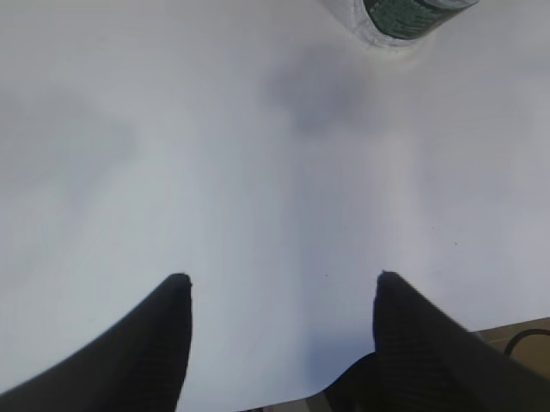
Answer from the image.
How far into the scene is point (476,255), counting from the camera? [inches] Close to 12 inches.
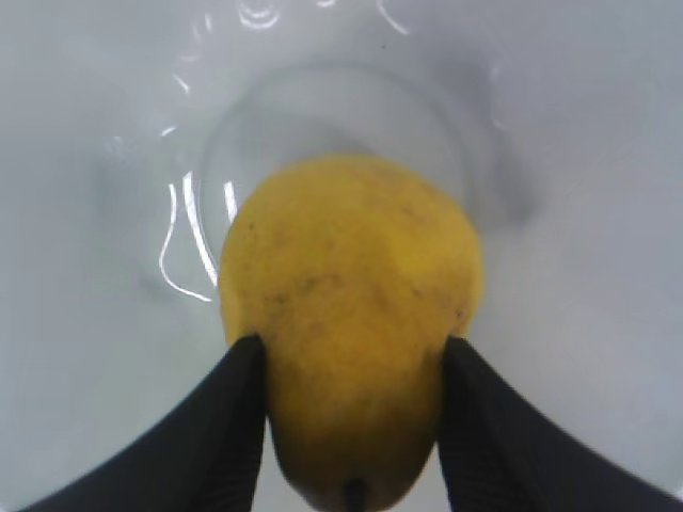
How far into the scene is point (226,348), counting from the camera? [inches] Close to 7 inches.
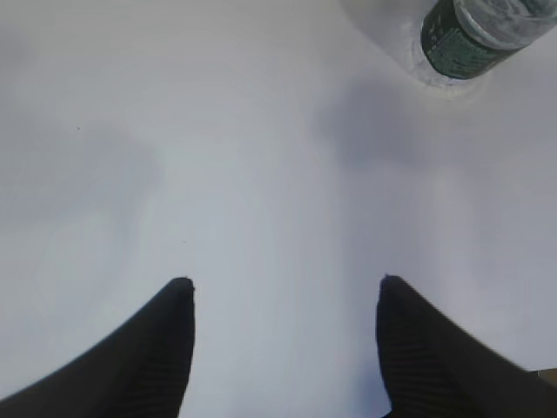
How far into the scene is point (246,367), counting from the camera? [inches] Close to 12 inches.
